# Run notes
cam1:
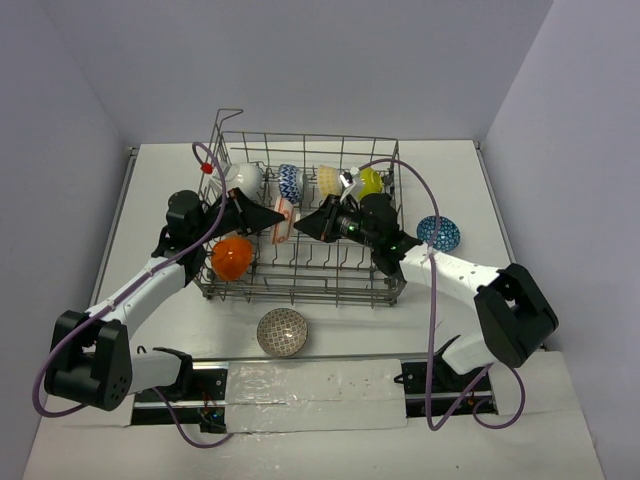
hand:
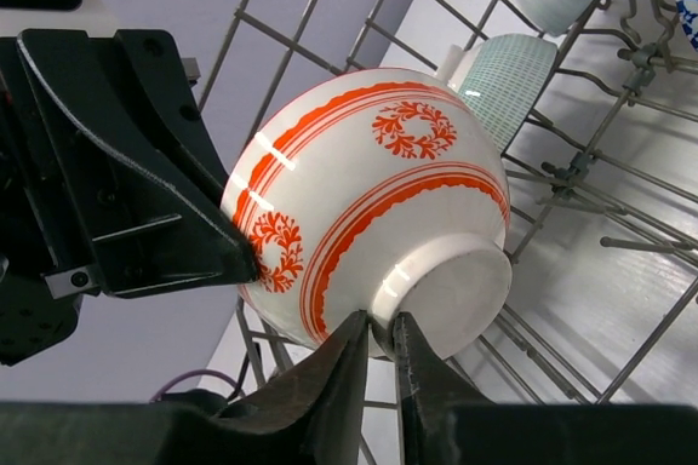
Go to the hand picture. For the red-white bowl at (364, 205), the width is 3.5 inches.
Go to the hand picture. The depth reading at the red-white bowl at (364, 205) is 5.3 inches.
